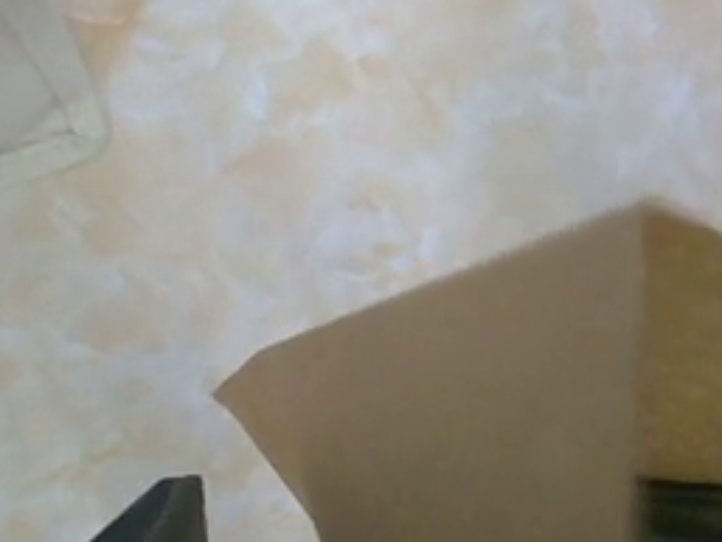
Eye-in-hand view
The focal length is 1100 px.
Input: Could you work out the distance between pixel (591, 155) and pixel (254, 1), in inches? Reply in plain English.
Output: approx 5.5 inches
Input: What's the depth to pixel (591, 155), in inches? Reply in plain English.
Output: It's 16.8 inches away.
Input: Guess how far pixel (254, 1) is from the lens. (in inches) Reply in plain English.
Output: I'd say 16.3 inches.
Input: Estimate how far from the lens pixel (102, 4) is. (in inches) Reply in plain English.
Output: The depth is 15.9 inches.
